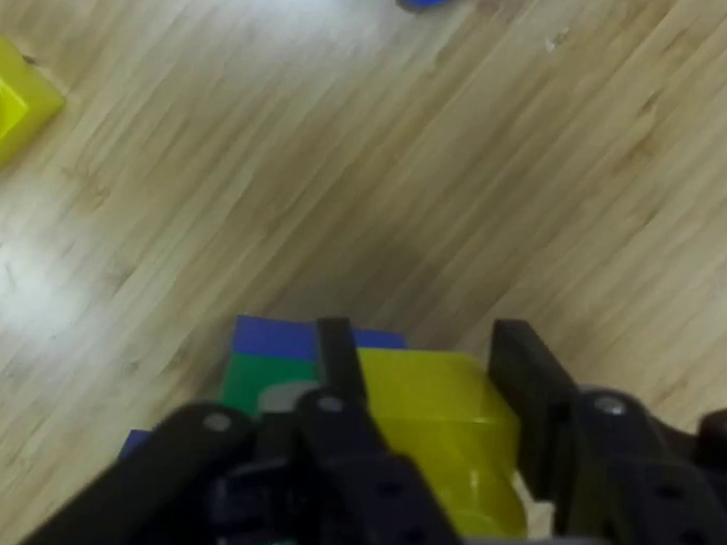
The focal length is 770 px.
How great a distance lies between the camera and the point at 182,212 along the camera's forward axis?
273mm

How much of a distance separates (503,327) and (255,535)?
73 mm

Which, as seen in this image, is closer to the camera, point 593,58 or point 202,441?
point 202,441

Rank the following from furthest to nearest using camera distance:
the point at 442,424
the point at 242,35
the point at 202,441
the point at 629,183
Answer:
1. the point at 629,183
2. the point at 242,35
3. the point at 442,424
4. the point at 202,441

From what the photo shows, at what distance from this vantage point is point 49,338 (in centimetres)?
28.3

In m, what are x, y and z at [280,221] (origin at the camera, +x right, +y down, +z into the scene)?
(-0.030, -0.018, 0.277)

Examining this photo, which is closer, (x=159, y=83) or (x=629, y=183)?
(x=159, y=83)

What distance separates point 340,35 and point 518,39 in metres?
0.06

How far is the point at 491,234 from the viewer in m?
0.28

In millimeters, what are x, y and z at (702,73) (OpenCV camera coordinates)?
(114, -68, 276)

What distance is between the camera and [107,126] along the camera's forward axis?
0.26 meters

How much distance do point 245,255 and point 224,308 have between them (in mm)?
22

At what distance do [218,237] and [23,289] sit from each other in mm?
76

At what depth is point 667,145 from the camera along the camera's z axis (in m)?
0.28

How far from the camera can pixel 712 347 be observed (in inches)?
11.97

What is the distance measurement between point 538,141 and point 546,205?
2.3cm

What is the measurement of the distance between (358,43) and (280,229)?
0.07 metres

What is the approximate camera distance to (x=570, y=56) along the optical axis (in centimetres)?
27.0

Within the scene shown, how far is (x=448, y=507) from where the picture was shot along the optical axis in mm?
143

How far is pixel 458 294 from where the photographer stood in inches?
11.41

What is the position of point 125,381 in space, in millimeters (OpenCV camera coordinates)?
(-91, 42, 289)

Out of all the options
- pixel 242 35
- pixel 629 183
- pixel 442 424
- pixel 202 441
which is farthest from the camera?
pixel 629 183

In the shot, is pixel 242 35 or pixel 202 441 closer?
pixel 202 441
